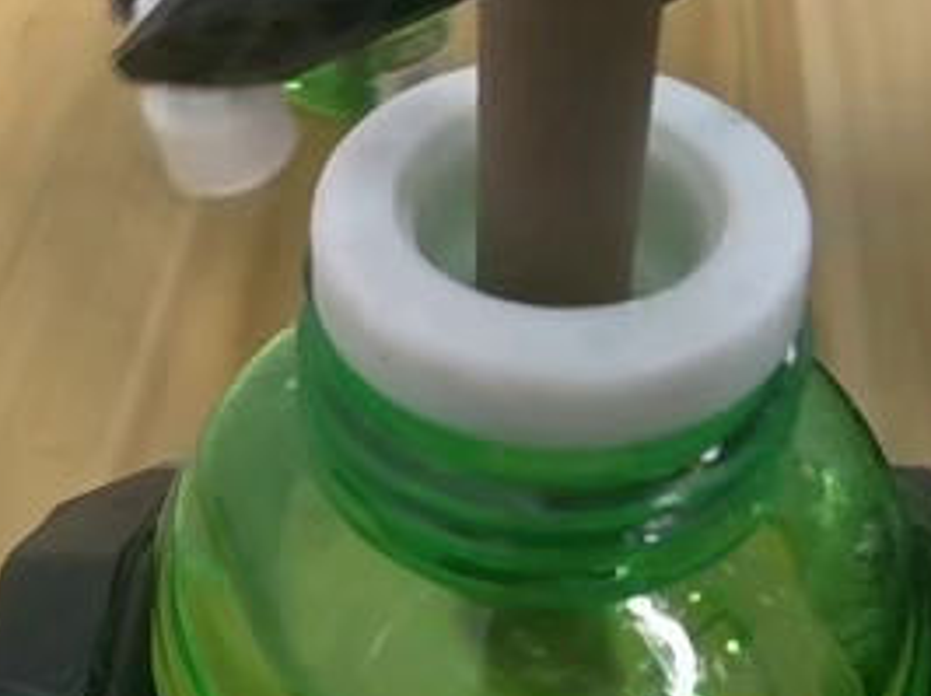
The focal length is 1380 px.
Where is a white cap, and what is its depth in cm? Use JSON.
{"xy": [225, 141], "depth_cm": 26.8}
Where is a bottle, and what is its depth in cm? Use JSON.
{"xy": [544, 631], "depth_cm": 6.6}
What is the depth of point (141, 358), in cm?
25.6
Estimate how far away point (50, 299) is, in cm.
26.6
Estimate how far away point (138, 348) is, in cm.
25.8
